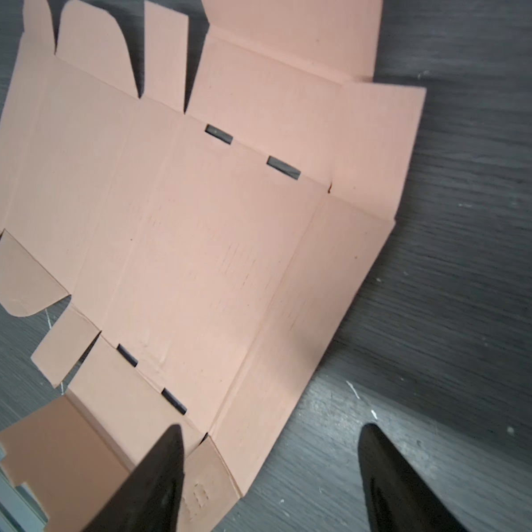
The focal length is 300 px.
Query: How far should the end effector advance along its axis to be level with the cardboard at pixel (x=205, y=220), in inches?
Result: about 4.2 in
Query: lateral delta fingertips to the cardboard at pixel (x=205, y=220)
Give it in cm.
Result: left 3.8 cm
